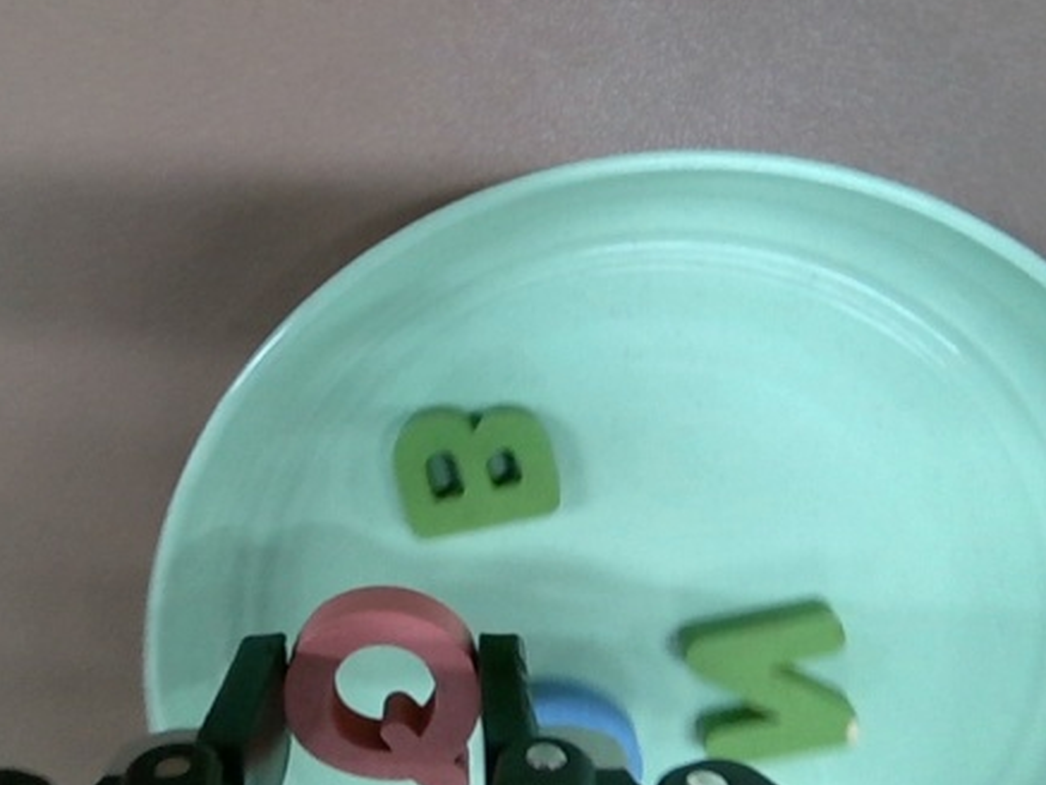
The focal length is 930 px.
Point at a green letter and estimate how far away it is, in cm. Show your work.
Position in the image: (767, 683)
Endpoints: (752, 608), (781, 756)
Apparent span = √((781 − 752)² + (756 − 608)²) = 151 px
Actual span ≈ 3.0 cm
Depth = focal length × actual span ÷ apparent span = 930 × 3.0 ÷ 151 = 18.5 cm
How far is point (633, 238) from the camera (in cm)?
17.2
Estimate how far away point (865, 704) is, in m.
0.189
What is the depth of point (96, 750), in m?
0.208
